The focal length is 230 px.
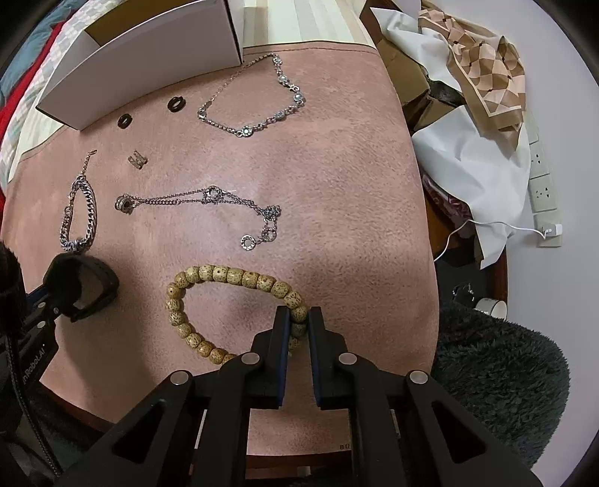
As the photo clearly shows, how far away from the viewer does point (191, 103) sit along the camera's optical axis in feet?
0.423

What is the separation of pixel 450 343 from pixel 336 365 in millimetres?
147

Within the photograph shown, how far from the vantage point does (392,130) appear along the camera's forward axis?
0.431 feet

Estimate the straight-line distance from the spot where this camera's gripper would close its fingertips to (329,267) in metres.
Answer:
0.034

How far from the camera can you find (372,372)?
2.59 inches

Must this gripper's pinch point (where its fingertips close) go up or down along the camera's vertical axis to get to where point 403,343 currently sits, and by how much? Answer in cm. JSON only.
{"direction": "down", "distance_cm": 2.1}

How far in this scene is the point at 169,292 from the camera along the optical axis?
12.6 centimetres

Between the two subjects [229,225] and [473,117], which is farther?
[473,117]

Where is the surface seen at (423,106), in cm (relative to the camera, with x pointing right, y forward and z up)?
(31.8, 42.8, 37.2)

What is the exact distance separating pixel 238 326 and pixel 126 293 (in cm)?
8.7

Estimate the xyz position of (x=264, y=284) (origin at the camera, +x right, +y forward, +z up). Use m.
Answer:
(-0.018, 0.126, -0.016)

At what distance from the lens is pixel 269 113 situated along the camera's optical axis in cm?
13.0

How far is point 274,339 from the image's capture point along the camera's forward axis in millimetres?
88

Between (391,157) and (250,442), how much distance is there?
8.91 inches

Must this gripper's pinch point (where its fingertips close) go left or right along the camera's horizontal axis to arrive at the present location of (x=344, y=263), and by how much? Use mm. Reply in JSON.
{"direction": "right", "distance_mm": 26}

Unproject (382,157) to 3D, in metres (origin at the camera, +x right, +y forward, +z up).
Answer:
(0.054, 0.131, 0.062)

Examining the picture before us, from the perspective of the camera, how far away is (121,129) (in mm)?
128

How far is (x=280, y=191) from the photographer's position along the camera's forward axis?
0.130 meters

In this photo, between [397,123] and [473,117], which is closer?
[397,123]

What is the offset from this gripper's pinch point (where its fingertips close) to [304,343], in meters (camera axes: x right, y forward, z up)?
(0.003, 0.000, -0.016)

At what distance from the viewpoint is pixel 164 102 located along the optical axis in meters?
0.129

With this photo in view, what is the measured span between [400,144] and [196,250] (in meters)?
0.148

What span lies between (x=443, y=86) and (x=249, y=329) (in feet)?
2.196

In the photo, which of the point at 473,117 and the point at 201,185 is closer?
the point at 201,185

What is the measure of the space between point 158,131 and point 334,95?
0.129 metres
